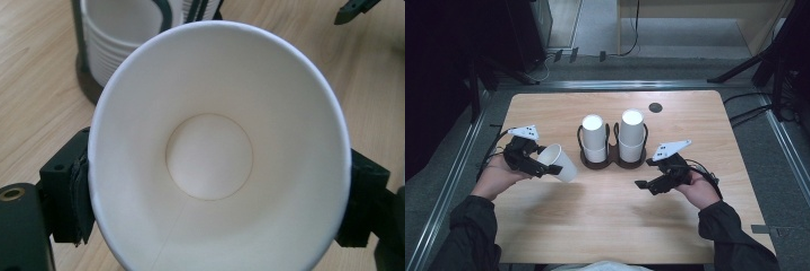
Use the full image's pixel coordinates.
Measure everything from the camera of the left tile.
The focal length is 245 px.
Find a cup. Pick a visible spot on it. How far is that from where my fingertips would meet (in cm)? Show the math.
Where the fingertips would meet: at (195, 139), depth ≈ 11.2 cm
Cup: at (216, 152), depth ≈ 12.3 cm
Ahead = object depth - fingertip depth = 12.3 - 11.2 = 1.1 cm
Right of the fingertips ≈ 1.2 cm
Down from the fingertips ≈ 0.7 cm
Distance = sqrt(ahead^2 + right^2 + down^2) = sqrt(1.1^2 + 1.2^2 + 0.7^2) = 1.8 cm
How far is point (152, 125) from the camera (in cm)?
10.0
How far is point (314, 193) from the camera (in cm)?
7.7
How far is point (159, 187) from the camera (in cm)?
10.5
